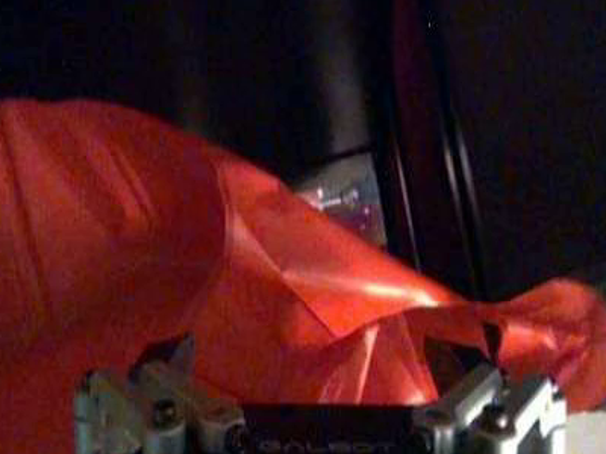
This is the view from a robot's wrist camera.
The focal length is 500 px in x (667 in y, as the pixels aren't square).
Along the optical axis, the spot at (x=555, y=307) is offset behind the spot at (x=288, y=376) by 4 centimetres.
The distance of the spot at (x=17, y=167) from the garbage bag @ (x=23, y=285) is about 6 centimetres.
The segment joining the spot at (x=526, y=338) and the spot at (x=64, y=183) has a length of 28 centimetres.
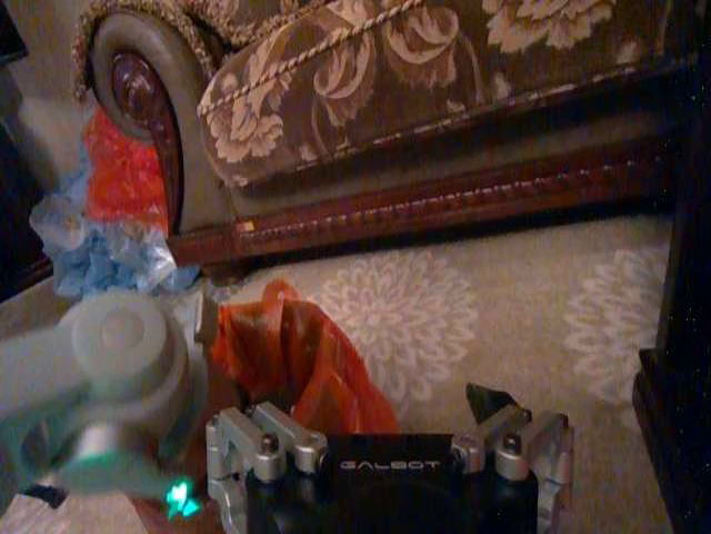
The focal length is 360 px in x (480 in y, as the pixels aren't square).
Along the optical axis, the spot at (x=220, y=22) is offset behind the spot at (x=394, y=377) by 14 centimetres.
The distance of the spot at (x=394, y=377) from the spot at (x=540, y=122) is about 48 centimetres.
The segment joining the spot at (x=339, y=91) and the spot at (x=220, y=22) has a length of 36 centimetres.
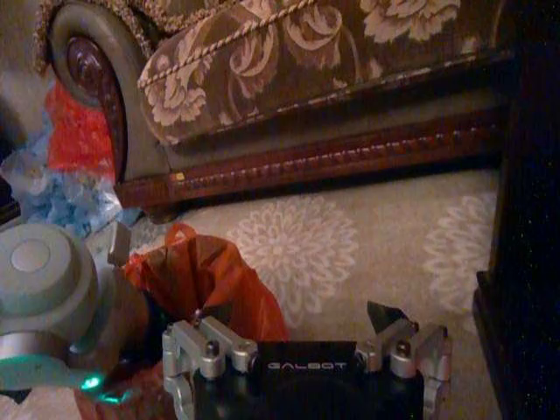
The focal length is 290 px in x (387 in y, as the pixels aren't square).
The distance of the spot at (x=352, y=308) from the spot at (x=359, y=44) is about 44 centimetres.
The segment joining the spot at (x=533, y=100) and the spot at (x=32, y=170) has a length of 161 centimetres.
